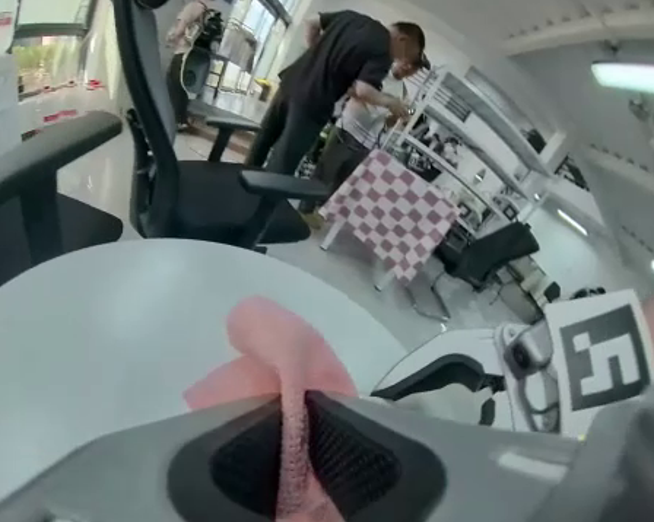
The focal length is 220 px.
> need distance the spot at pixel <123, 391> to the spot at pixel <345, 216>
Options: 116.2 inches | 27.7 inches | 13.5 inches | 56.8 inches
56.8 inches
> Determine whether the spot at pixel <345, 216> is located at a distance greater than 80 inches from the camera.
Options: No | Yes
No
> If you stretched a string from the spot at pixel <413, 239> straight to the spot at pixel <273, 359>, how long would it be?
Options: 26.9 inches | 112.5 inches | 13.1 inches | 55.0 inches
55.0 inches
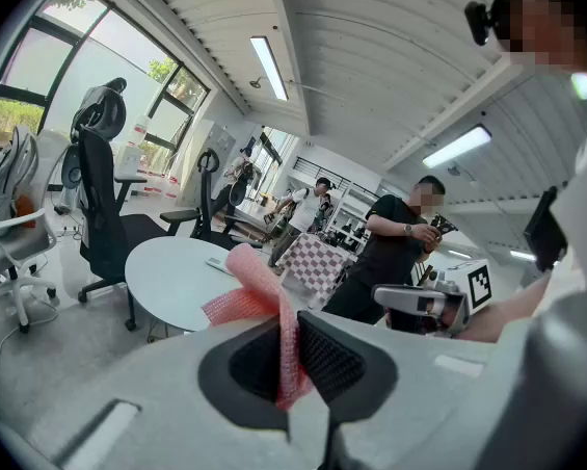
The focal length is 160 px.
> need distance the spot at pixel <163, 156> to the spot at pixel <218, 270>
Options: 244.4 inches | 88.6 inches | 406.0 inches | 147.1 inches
147.1 inches
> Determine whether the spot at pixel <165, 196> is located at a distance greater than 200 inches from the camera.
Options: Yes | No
No
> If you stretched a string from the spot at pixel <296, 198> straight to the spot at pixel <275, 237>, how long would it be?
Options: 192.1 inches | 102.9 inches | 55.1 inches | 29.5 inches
29.5 inches
